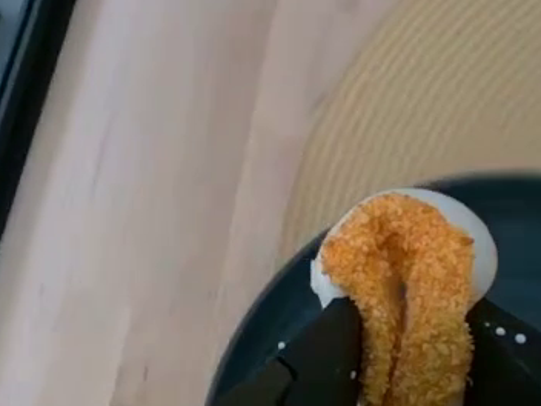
Input: Say the depth of the small orange-topped donut @ (397, 308). Report lengths in meters. Number only.
Output: 0.095
Input: Looking at this photo, what's the depth of the spot at pixel (45, 394)? Report lengths in meters. Number only.
Output: 0.257
Input: Guess how far the spot at pixel (434, 268) is from the lens. Report lengths in meters. Number only.
Output: 0.093
Input: Tell me the distance from the viewpoint to the spot at pixel (537, 57). Report lengths in meters. Number only.
Output: 0.178
